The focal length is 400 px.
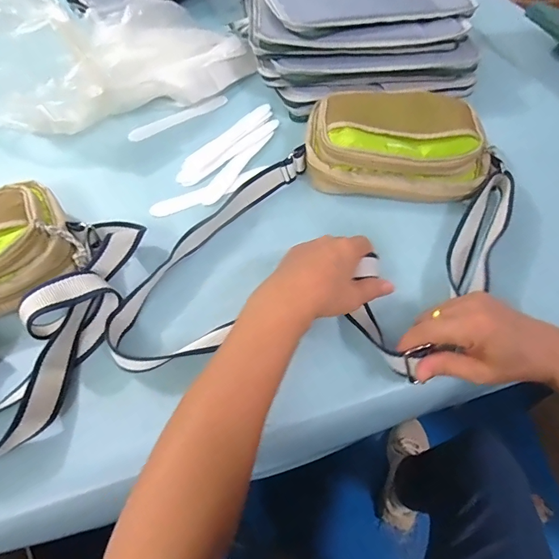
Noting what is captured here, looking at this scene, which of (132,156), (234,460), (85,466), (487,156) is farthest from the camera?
(132,156)

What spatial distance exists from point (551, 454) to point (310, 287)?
93.4 cm

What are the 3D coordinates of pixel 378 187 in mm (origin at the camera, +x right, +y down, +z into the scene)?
(121, -112, 481)

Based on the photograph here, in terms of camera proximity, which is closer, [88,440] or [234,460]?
[234,460]

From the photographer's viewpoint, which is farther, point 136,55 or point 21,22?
point 136,55

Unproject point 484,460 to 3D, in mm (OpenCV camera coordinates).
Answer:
(285, 252, 549)

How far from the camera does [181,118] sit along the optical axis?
59.3 centimetres

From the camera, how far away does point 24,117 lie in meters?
0.584

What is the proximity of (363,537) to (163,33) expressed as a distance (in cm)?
103.5

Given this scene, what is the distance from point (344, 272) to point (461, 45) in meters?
0.479

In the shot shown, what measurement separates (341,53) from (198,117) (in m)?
0.229

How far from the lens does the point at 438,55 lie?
0.578 metres

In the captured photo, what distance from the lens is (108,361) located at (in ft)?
1.229

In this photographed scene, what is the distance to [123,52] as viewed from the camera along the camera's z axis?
1.777ft

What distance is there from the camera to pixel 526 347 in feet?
0.979

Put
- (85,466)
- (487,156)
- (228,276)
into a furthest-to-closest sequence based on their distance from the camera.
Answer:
(487,156) → (228,276) → (85,466)

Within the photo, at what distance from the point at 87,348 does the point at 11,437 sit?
95 millimetres

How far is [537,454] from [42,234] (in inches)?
43.12

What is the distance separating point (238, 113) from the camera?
0.611 m

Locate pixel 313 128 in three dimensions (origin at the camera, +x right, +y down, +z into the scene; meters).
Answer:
(0.044, -0.196, 0.513)

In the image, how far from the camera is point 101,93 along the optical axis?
1.661 feet

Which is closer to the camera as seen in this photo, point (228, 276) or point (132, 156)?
point (228, 276)

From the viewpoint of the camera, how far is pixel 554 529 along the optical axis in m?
0.906
